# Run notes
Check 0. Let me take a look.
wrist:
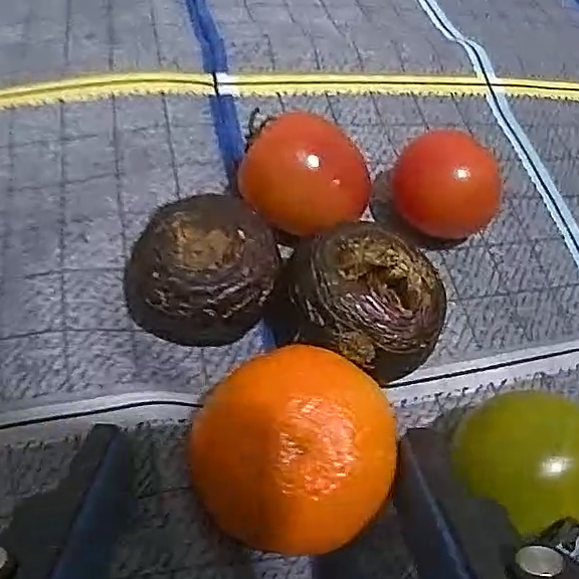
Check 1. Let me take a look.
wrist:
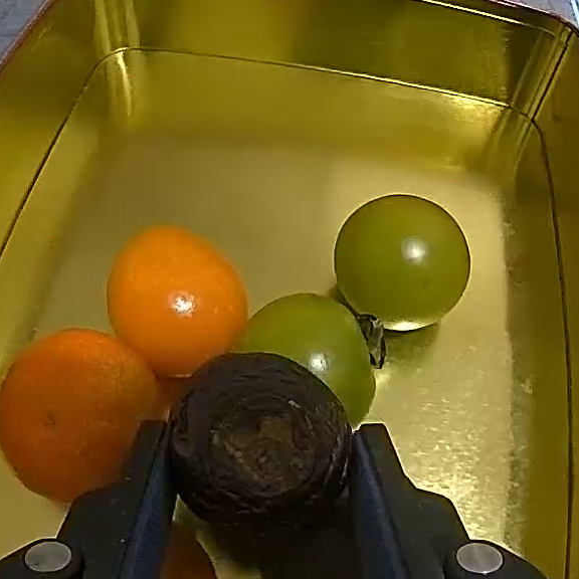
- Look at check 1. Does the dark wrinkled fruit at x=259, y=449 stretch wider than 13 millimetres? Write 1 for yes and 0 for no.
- 1
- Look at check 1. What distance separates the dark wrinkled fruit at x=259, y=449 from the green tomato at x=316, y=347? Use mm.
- Best guess: 33 millimetres.
